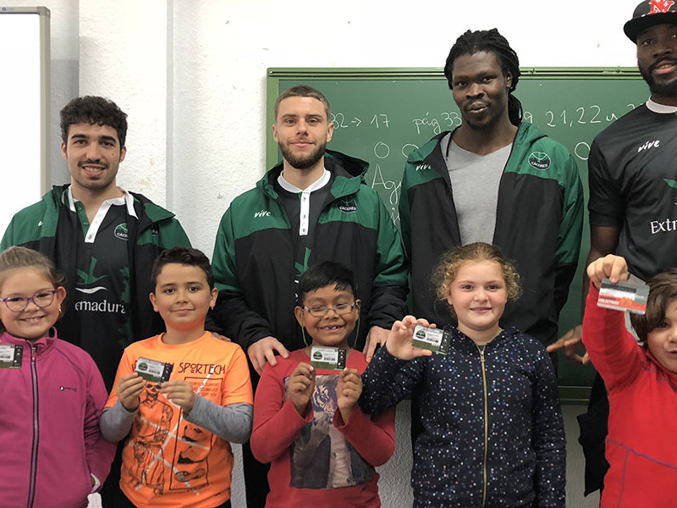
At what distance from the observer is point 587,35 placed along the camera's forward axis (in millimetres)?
3315

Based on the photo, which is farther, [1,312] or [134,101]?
[134,101]

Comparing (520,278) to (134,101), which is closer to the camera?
(520,278)

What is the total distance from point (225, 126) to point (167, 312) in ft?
4.97

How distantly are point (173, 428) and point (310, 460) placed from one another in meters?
0.49

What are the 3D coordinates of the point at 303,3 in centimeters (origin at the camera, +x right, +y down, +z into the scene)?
(-20, -142, 348)

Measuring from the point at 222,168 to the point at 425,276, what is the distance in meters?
1.57

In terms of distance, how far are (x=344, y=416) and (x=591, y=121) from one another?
7.20 ft

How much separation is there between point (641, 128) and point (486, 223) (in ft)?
2.31

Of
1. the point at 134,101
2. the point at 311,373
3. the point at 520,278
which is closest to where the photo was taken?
the point at 311,373

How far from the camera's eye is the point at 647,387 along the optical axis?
2000 millimetres

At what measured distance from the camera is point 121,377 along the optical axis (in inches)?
82.9

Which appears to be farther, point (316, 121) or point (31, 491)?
point (316, 121)

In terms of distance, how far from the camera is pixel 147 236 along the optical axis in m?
2.64

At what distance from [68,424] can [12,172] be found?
1759 mm

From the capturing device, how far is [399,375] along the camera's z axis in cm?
207

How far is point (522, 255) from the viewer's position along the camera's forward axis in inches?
93.3

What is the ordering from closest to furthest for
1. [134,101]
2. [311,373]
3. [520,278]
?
[311,373] → [520,278] → [134,101]

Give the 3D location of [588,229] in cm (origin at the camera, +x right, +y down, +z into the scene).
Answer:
(133, -13, 322)

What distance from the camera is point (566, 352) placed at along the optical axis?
7.82ft

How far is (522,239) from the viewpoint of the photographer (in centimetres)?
237

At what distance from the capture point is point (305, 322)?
2245 mm

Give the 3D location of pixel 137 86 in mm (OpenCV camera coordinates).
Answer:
(-1092, -909, 3371)
